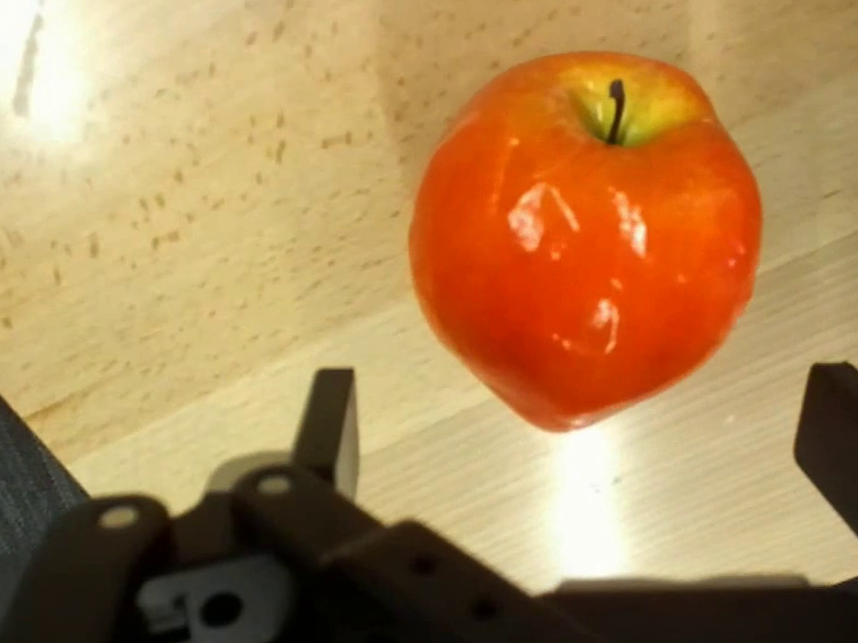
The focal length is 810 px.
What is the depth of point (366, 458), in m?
0.267
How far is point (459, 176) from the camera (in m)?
0.168
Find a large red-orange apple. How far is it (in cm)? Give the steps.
Position in the image: (587, 229)
Edges: (430, 326), (731, 140)
Apparent size = sqrt((731 - 430)^2 + (326 - 140)^2) = 354 px
True size: about 7.6 cm
Depth = focal length * true size / apparent size = 810 * 7.6 / 354 = 17.4 cm
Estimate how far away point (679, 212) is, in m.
0.161
